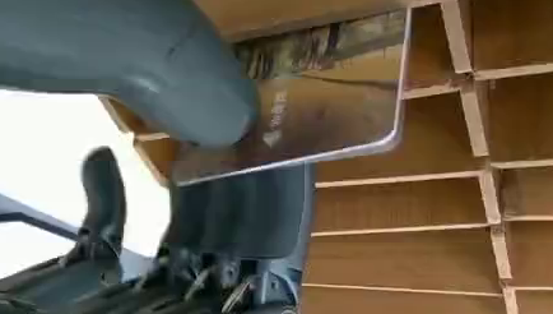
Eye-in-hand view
- What distance is the point at (13, 157) from the camera at in mm? Answer in JSON.
- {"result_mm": 460}
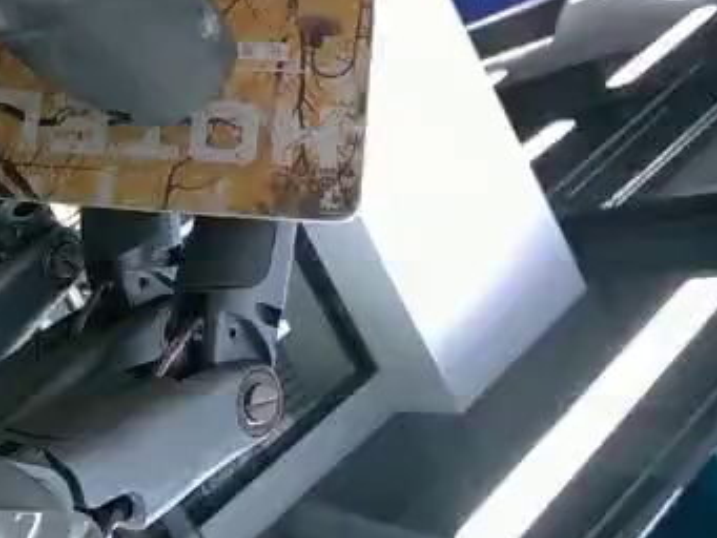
- What distance is the point at (612, 175) from the camera at in mm? Answer in JSON.
- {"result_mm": 6131}
